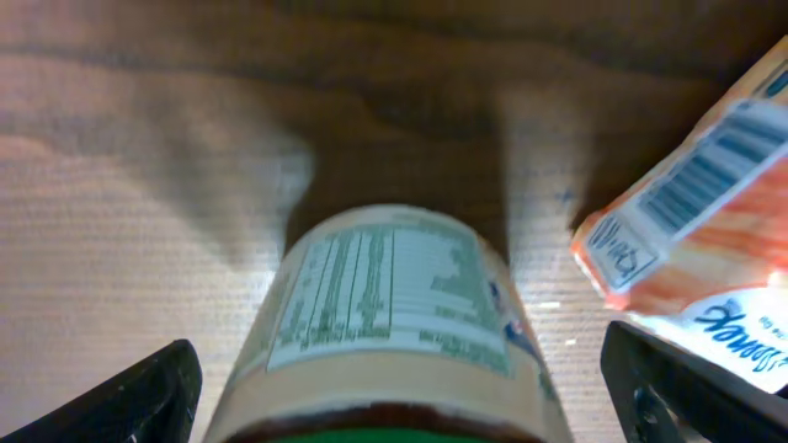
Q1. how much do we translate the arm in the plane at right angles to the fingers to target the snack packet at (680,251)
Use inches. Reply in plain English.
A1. Needs 2.3 inches right and 1.3 inches up to point at the snack packet at (680,251).

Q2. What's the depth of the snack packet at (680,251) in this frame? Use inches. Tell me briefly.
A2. Close to 3.1 inches.

